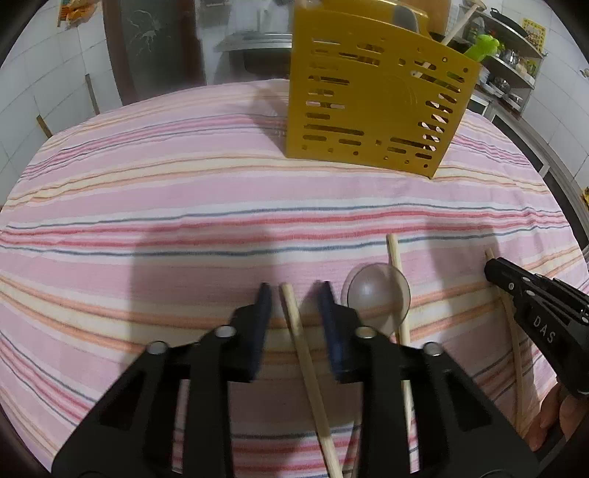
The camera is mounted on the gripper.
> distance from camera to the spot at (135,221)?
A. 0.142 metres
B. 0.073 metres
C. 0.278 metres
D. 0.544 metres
A. 0.142 metres
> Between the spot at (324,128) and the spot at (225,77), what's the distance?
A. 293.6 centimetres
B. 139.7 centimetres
B. 139.7 centimetres
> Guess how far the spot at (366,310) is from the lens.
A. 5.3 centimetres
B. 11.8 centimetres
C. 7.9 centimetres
B. 11.8 centimetres
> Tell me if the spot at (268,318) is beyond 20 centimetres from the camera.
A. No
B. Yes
A. No
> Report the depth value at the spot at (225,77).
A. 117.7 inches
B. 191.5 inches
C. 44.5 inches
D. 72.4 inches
C. 44.5 inches
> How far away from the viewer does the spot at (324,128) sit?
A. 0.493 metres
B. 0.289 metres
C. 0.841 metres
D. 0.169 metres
D. 0.169 metres
